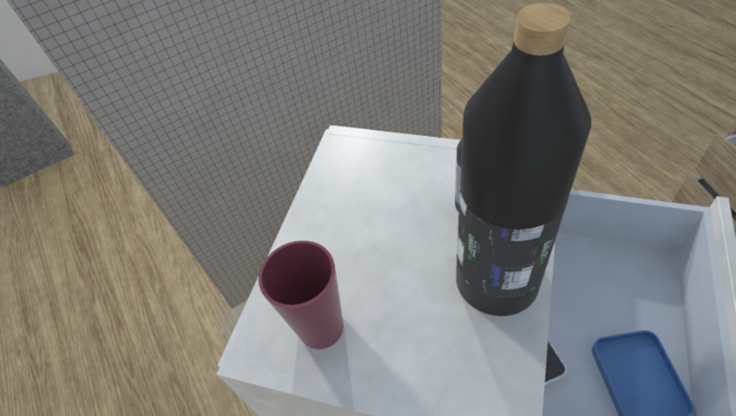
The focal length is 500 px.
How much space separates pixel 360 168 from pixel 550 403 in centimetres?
36.4

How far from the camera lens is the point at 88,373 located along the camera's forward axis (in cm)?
185.5

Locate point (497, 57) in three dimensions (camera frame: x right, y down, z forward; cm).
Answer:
(70.1, -81.3, 270.5)

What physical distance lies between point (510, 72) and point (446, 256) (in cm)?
28.5

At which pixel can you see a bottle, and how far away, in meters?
(518, 165), 0.336 meters

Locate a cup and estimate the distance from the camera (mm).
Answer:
[300,283], 501 mm

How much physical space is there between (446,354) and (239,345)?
0.216 metres

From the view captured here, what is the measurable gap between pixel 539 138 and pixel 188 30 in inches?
31.64

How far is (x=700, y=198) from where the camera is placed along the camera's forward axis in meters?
1.458

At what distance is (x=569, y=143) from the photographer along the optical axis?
1.081ft

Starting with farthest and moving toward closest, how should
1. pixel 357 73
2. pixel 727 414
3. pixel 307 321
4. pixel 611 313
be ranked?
pixel 357 73 → pixel 611 313 → pixel 727 414 → pixel 307 321

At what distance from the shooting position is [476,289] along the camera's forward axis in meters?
0.490

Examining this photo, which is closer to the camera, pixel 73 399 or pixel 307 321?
pixel 307 321

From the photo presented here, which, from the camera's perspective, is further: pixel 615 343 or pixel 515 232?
pixel 615 343

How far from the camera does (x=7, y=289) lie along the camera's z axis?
83.96 inches

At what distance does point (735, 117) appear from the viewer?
2252 millimetres

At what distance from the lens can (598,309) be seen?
63.6 cm

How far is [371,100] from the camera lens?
1.298 m

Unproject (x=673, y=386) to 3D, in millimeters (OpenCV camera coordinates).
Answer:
(347, 202, 568)
